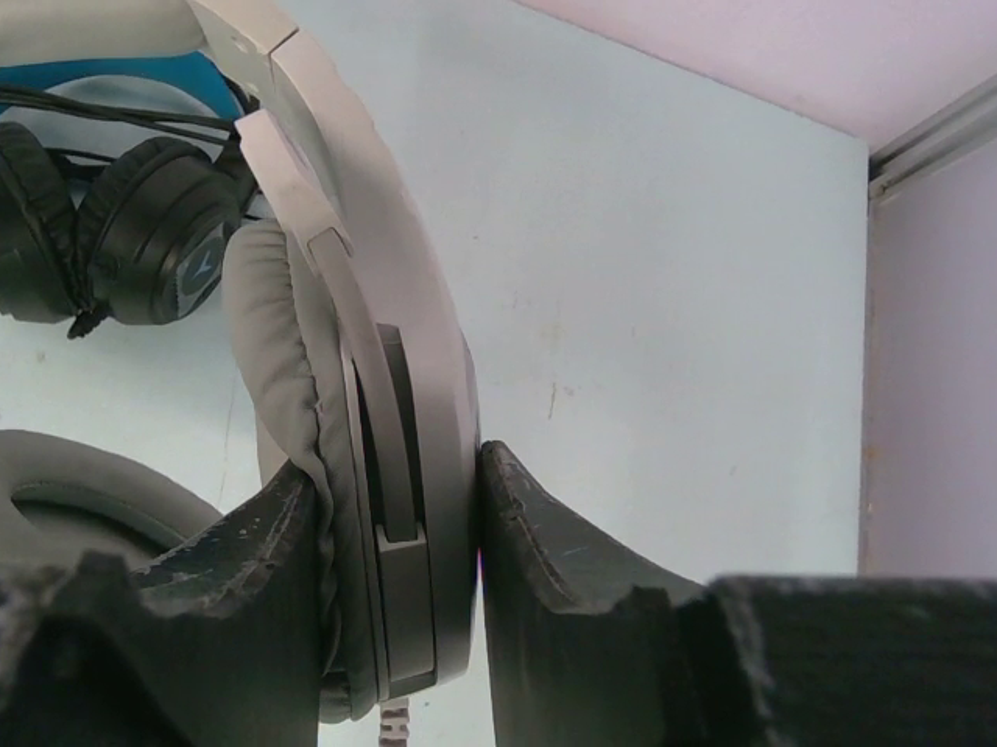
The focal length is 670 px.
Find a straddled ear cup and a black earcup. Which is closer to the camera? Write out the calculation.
Straddled ear cup: pixel (278, 299), depth ≈ 12.8 cm
Black earcup: pixel (158, 213), depth ≈ 32.5 cm
Comparison: 12.8 < 32.5
Closer to the camera: straddled ear cup
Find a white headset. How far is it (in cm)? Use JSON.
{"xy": [351, 349], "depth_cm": 11.8}
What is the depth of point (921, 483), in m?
0.488
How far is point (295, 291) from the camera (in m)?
0.124
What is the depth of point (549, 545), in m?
0.086
